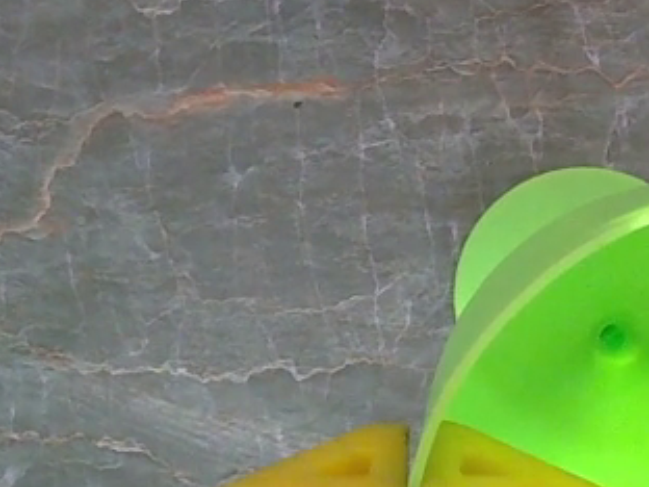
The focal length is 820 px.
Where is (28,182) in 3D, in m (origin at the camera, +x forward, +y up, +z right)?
(0.265, 0.020, -0.092)

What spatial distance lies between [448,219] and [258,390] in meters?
0.078

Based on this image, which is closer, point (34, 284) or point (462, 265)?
point (462, 265)

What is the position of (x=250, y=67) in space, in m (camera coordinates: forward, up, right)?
(0.246, 0.053, -0.022)

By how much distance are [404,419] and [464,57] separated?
10.9 cm

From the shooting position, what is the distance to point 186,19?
0.814ft

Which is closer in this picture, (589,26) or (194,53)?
(589,26)

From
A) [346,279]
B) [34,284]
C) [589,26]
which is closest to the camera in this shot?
[589,26]

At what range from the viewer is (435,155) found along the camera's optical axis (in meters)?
0.237

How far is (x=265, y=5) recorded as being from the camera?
243mm

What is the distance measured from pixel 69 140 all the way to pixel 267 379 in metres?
0.096

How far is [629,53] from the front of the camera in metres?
0.222

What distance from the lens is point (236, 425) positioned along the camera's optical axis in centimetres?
25.9

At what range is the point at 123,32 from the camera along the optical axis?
25.3cm

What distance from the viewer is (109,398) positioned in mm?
267

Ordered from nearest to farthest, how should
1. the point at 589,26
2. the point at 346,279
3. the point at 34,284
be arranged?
the point at 589,26 → the point at 346,279 → the point at 34,284

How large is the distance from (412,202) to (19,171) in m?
0.124

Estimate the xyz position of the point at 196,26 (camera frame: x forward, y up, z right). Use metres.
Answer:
(0.248, 0.066, -0.039)

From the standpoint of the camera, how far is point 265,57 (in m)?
0.244

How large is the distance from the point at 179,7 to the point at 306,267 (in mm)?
88

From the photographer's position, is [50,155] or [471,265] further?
[50,155]

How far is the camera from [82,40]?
256 millimetres

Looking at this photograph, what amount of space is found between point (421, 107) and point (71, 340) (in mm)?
131
